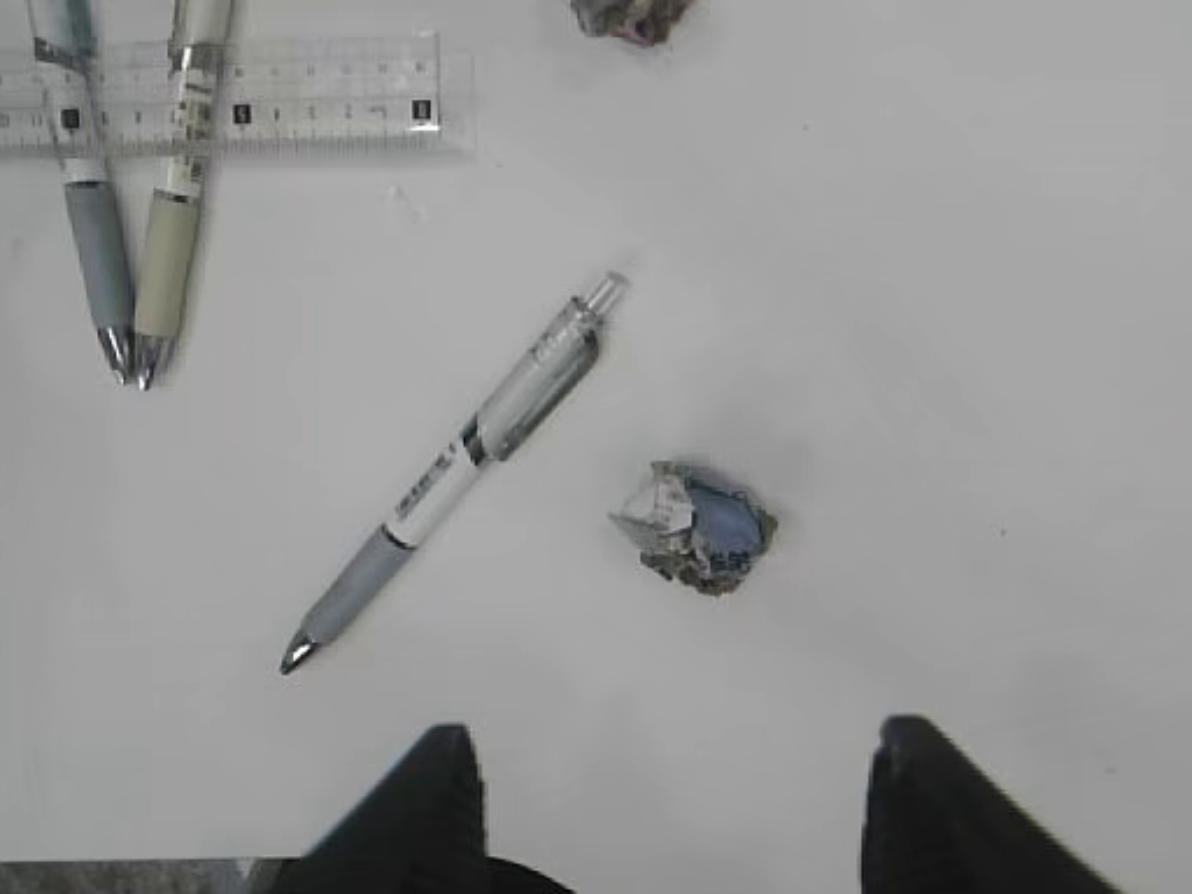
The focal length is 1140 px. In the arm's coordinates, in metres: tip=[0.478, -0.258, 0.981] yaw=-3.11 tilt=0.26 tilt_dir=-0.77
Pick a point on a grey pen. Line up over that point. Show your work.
Grey pen: pixel (566, 350)
Where the gripper would land: (783, 438)
Offset right in the picture ≈ -0.057 m
Offset up in the picture ≈ 0.024 m
Picture right, in the arm's axes = (cos(yaw), sin(yaw)) = (cos(-3.11), sin(-3.11)) = (-1.000, -0.032)
Picture up, in the arm's axes = (-sin(yaw), cos(yaw)) = (0.032, -1.000)
Move = offset right · picture right + offset up · picture up = -0.057 · (-1.000, -0.032) + 0.024 · (0.032, -1.000) = (0.058, -0.022) m
Goal = tip + move = (0.478, -0.258) + (0.058, -0.022) = (0.536, -0.280) m
Distance to move = √(0.058² + (-0.022)²) = 0.062 m
Lined up to begin with (within 0.02 m)? 0.062 ≥ 0.02, so no
